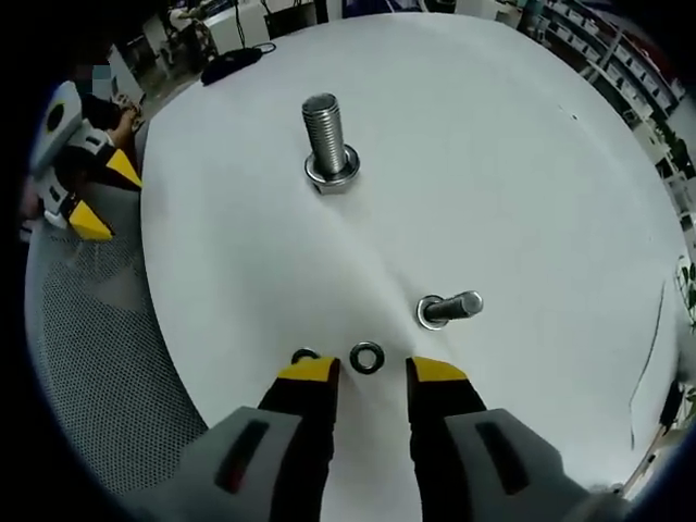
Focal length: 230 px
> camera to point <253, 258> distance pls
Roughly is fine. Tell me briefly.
Approximately 145 millimeters.
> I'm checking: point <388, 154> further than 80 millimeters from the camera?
Yes
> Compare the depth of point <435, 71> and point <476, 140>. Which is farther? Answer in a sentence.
That's point <435, 71>.
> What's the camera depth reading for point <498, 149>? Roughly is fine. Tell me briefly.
Estimated at 166 millimeters.
